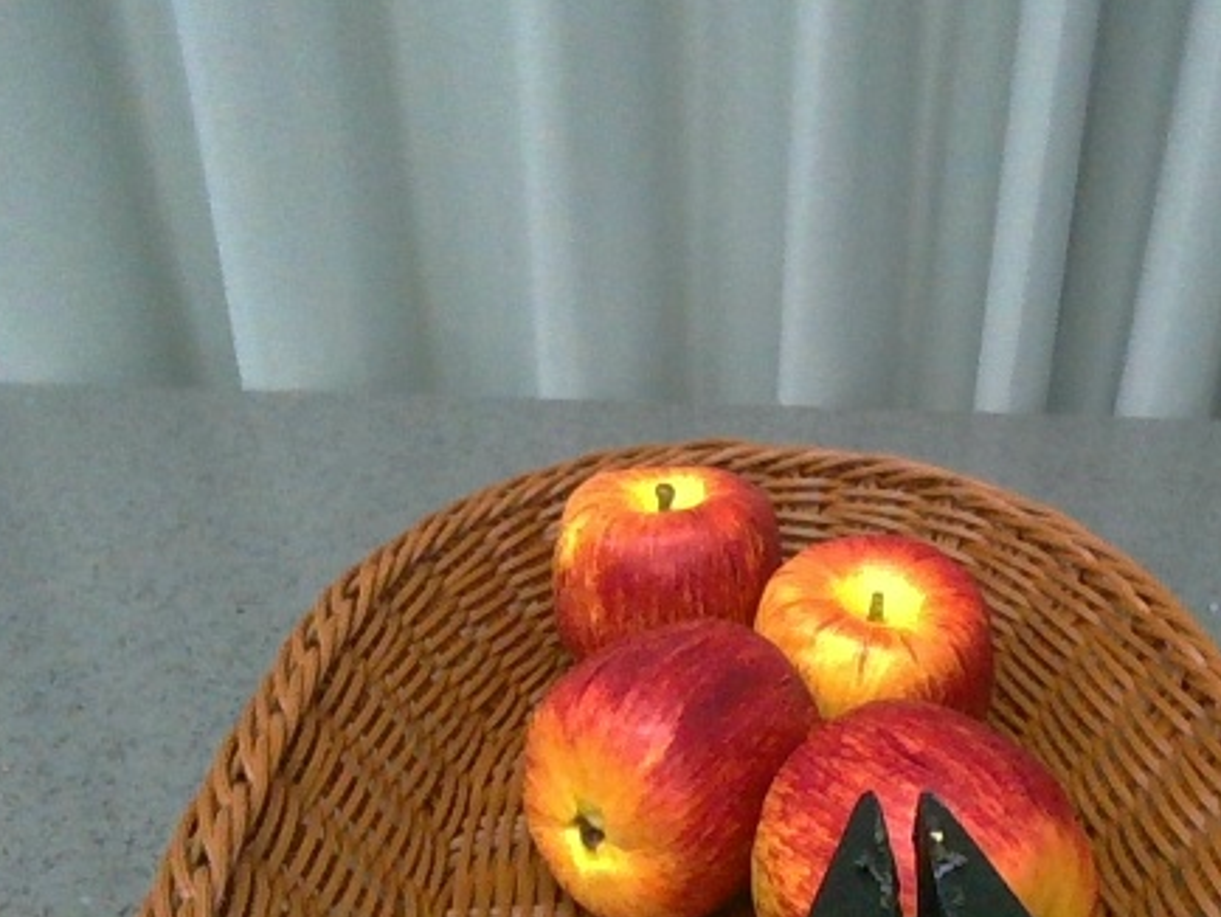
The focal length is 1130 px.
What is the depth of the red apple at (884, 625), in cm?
29.5
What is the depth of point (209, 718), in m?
0.363
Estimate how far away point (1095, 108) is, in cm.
57.2
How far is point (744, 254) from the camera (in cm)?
61.7
